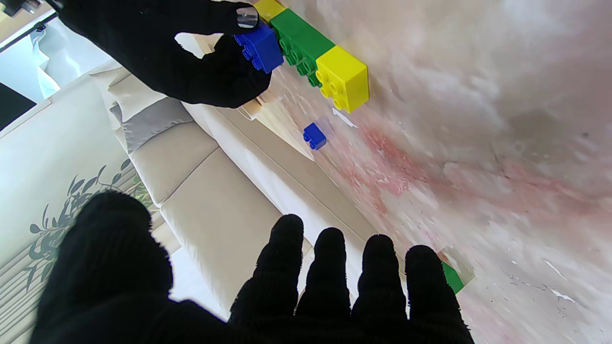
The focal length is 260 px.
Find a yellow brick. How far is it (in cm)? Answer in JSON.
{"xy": [341, 69], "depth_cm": 16.9}
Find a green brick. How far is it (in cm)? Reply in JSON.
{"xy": [304, 44], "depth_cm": 18.7}
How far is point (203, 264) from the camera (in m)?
0.571
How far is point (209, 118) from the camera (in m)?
0.775
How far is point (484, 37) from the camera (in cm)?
9.3
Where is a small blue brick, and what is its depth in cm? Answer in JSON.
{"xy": [258, 41], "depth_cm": 20.5}
